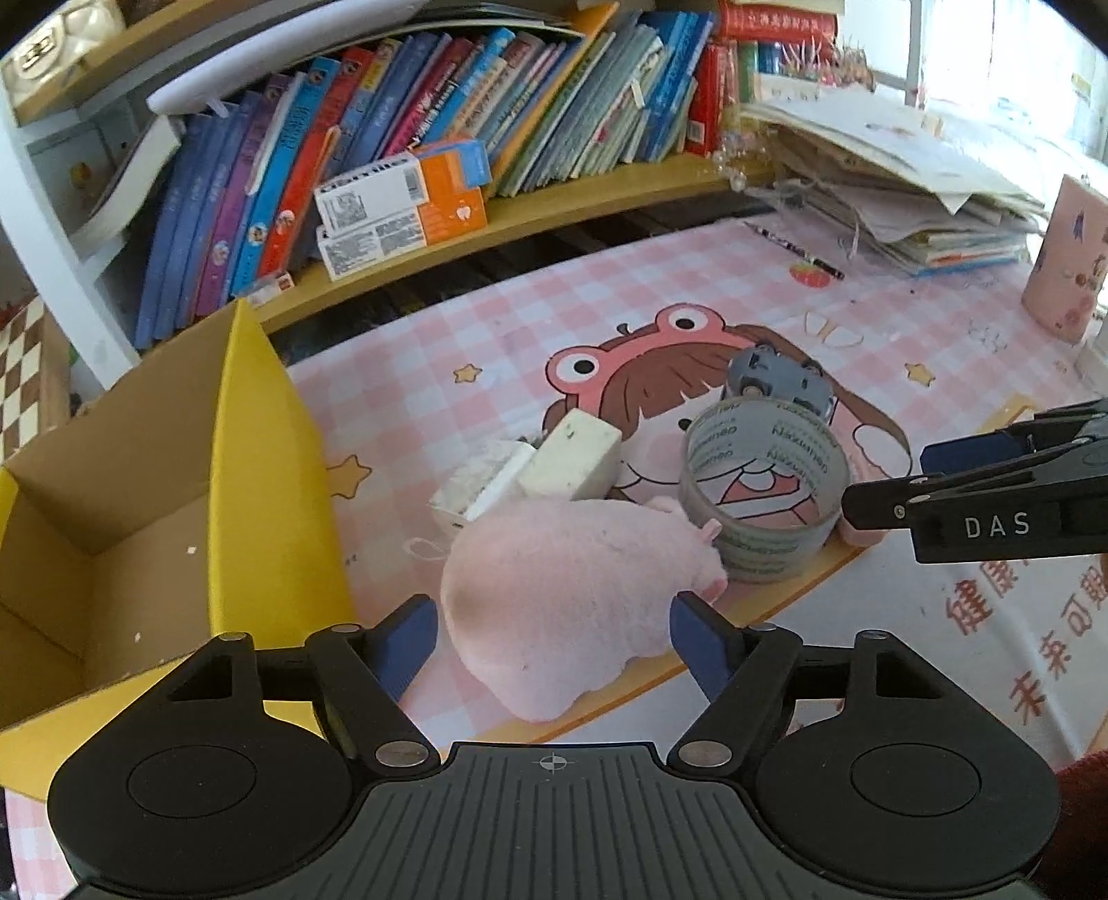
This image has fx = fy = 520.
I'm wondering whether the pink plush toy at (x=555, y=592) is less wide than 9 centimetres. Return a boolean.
true
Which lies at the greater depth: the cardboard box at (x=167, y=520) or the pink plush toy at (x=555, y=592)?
the cardboard box
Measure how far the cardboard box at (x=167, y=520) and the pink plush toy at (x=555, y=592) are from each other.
31.2 centimetres
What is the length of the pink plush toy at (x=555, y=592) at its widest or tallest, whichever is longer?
9.8 centimetres
